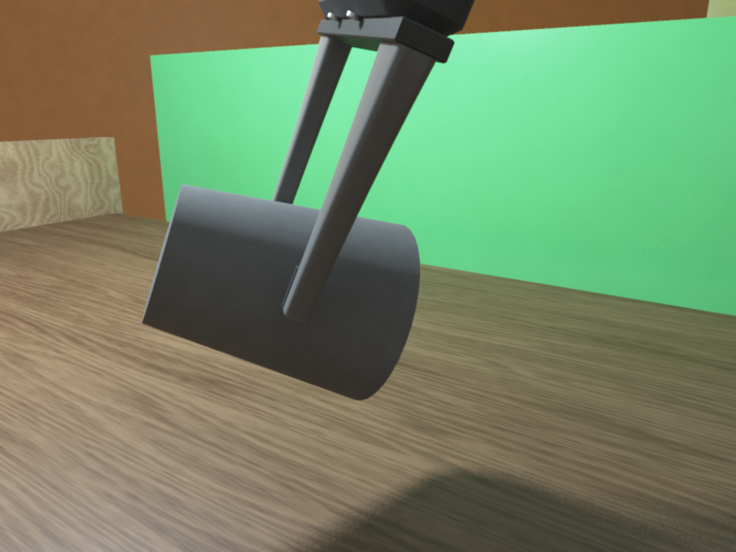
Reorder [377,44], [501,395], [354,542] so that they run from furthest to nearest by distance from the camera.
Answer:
[501,395]
[354,542]
[377,44]

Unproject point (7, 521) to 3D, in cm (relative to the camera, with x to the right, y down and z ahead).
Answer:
(-15.1, 10.3, 23.9)

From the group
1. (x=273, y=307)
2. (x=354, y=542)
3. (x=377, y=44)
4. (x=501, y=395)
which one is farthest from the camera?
(x=501, y=395)

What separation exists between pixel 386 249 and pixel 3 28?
8.103 ft

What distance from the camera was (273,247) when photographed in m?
0.194

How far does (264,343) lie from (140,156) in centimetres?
233.3

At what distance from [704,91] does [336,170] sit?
525mm

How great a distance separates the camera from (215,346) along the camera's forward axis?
8.06 inches

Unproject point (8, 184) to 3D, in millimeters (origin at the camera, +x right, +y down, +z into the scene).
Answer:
(-494, -126, 784)

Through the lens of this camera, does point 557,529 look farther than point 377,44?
Yes

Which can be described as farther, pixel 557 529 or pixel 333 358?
pixel 557 529

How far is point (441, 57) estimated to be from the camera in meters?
0.143

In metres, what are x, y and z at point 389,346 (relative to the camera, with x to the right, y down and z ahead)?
(0.008, 0.025, 0.203)

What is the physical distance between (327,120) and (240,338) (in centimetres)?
63.9

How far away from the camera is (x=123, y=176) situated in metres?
2.307

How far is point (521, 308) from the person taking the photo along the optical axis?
49.5cm

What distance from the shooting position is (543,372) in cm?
37.5

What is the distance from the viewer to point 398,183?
2.472ft

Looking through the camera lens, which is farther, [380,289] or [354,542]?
[354,542]

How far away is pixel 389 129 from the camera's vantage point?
151 millimetres

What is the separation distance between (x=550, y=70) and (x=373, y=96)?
53.7 cm

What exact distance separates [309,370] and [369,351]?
2.4 cm

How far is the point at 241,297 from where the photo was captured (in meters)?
0.190
